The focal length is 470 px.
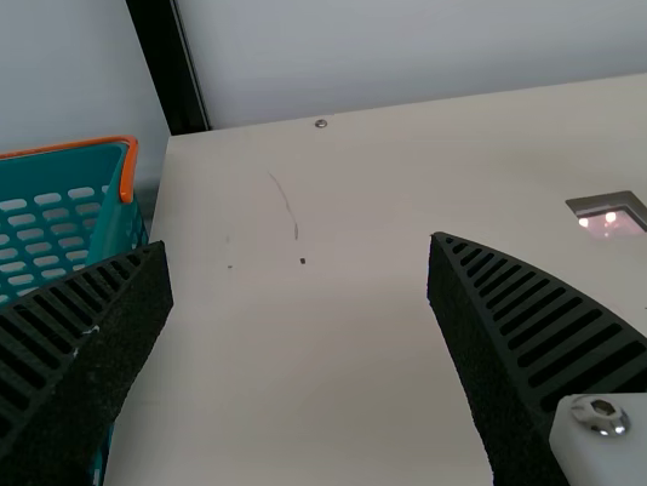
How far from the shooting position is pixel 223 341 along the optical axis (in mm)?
338

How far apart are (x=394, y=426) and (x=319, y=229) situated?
0.182 m

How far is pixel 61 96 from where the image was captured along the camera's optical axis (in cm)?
52.9

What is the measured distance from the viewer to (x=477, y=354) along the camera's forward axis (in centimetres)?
9.8

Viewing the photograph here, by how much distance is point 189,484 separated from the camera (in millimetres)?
270

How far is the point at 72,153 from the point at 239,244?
18.1cm

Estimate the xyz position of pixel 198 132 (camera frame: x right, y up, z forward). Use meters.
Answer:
(-0.143, 0.126, 0.542)

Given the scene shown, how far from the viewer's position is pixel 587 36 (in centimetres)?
56.4

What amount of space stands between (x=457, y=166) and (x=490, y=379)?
0.393m

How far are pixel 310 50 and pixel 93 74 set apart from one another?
0.785 feet

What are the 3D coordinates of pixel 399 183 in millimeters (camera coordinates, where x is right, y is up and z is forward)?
(72, 56, 446)

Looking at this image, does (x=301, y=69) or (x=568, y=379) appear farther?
(x=301, y=69)

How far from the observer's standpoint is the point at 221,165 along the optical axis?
48.3cm

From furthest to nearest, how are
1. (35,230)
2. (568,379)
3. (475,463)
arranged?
(35,230) → (475,463) → (568,379)

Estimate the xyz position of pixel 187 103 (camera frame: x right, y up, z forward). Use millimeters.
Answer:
(-150, 153, 522)

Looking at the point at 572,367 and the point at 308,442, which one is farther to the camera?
the point at 308,442

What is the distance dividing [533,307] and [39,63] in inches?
22.51

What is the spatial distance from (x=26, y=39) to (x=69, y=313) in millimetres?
515

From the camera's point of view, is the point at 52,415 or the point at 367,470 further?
the point at 367,470

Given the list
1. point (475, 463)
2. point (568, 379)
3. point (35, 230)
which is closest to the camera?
point (568, 379)

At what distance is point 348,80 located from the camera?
0.564 meters

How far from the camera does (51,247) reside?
0.478 metres

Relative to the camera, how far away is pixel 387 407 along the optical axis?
11.62 inches
